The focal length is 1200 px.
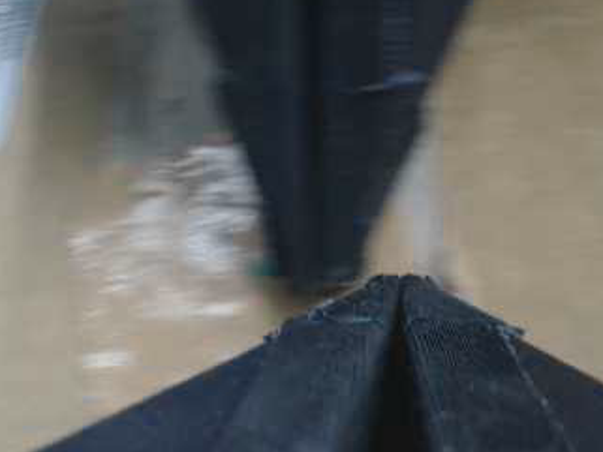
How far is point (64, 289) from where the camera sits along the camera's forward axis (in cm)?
18.0

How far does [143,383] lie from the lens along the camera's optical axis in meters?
0.168

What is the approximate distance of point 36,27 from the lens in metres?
0.209

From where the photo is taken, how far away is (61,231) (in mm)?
185

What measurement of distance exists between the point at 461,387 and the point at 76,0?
13.3 cm

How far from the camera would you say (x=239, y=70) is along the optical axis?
0.141m

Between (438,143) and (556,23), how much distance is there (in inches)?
1.15

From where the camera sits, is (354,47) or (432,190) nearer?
(354,47)

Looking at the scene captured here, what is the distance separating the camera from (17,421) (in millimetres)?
170

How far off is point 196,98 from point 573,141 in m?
0.060

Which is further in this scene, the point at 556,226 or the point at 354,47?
the point at 556,226

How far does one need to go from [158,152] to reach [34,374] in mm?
40

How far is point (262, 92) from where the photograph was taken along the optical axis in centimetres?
14.1

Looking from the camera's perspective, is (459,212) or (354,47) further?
(459,212)

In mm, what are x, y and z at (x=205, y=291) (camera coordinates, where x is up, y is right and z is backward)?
(-10, -14, -174)

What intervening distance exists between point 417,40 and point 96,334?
68 mm

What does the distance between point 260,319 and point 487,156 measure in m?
0.043

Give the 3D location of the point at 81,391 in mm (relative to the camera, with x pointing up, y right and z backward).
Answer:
(-23, -31, -170)

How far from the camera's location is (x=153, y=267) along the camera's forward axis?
0.178 meters

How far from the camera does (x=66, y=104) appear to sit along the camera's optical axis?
0.652ft

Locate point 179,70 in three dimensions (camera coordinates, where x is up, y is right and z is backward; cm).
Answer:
(2.5, -2.0, -19.7)
